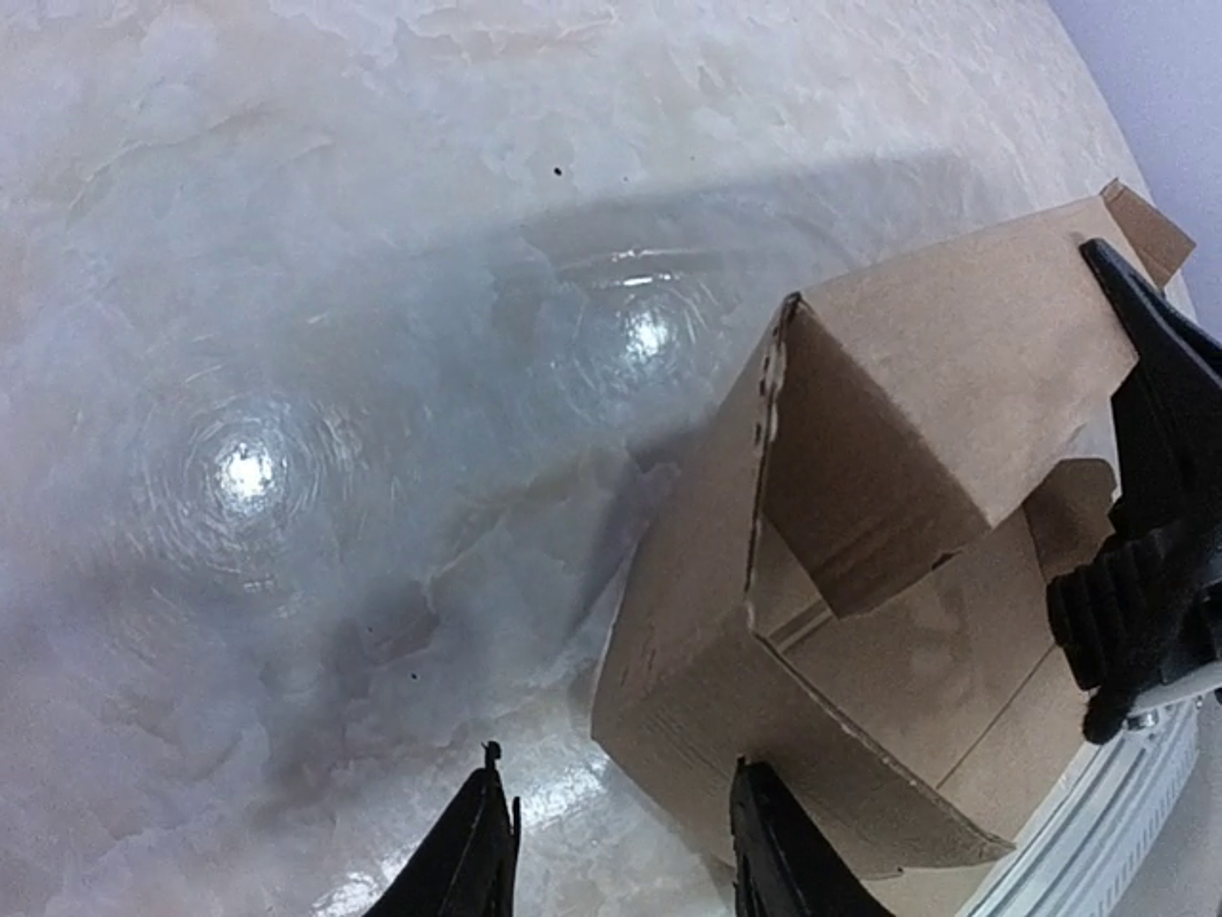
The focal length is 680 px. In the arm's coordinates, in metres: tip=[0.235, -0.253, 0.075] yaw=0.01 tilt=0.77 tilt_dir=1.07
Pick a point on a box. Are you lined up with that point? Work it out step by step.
Box: pixel (909, 698)
Where the gripper would land if lowered vertically: (500, 719)
Offset right in the image ≈ 0.141 m
Offset up in the image ≈ -0.011 m, after correcting for the viewing angle (in raw pixels, the point is above the landing spot)
Image right, in the arm's axes = (cos(yaw), sin(yaw)) = (cos(0.01), sin(0.01)) = (1.000, 0.010)
Image up, in the arm's axes = (-sin(yaw), cos(yaw)) = (-0.010, 1.000)
Move = offset right · image right + offset up · image up = 0.141 · (1.000, 0.010) + (-0.011) · (-0.010, 1.000) = (0.141, -0.010) m
Target = tip + move = (0.235, -0.253) + (0.141, -0.010) = (0.376, -0.263) m
Distance to move = √(0.141² + (-0.010)²) = 0.141 m
Lined up (within 0.02 m)? 0.141 ≥ 0.02, so no
